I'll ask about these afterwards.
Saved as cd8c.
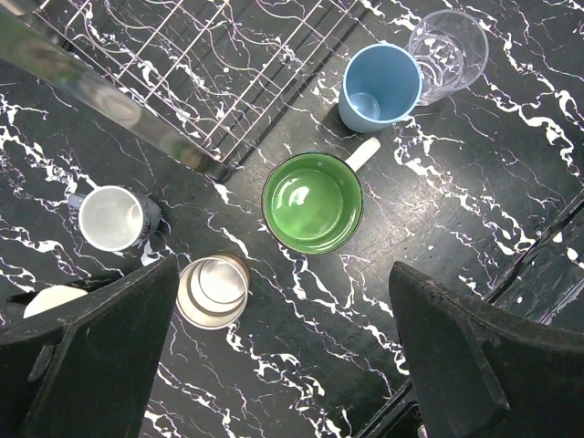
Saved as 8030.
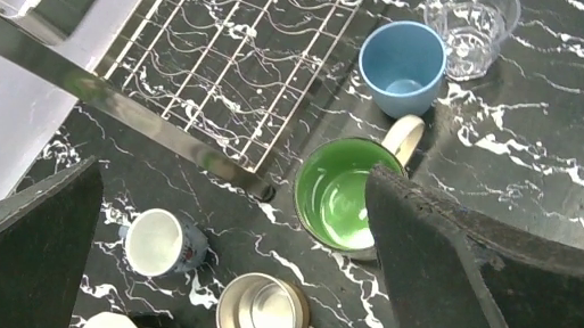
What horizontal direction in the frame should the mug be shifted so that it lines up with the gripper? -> Right
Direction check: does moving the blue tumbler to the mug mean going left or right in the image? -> Left
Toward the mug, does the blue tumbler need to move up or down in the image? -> Down
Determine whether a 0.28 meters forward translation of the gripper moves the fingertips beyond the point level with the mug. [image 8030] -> Yes
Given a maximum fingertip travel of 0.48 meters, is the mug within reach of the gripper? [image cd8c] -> Yes
